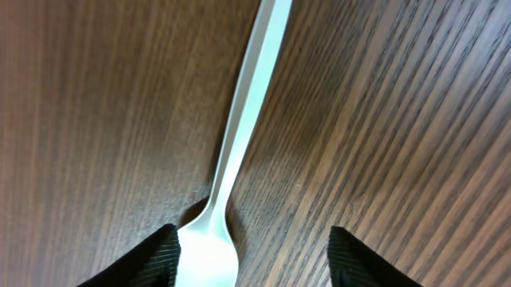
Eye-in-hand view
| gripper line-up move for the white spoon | Left by 2 centimeters, down by 3 centimeters |
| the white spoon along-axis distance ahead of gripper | 2 centimeters |
